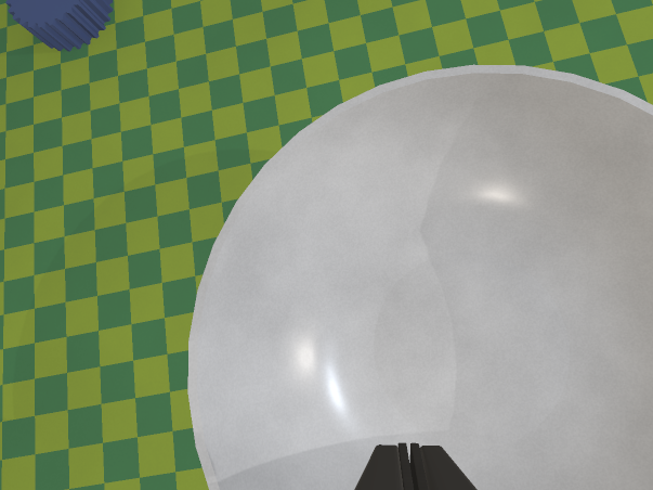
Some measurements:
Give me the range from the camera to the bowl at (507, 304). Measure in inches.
6.9
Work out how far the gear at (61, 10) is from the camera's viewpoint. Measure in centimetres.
23.2
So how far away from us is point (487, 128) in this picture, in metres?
0.163
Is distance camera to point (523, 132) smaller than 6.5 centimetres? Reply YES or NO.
NO
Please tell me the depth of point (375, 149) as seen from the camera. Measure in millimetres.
169
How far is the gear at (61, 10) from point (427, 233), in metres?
0.205
